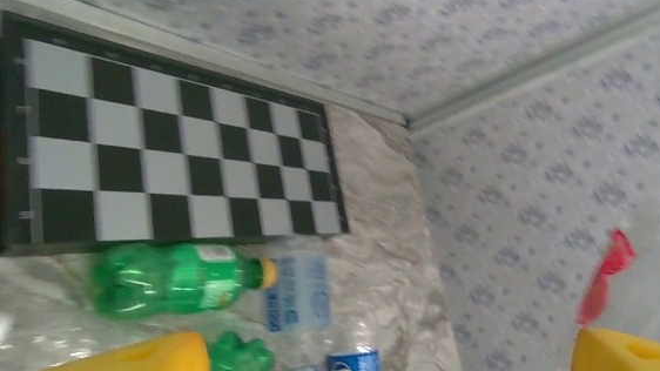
**To push the green bottle located at [139, 280] off the farther of the photo's left and right edges, which side of it do I poke, right or left?
A: left
B: right**
A

**In a right-to-left scan of the image, is the checkerboard located at [129, 144] met after or before the midpoint?
A: after
B: before**
A

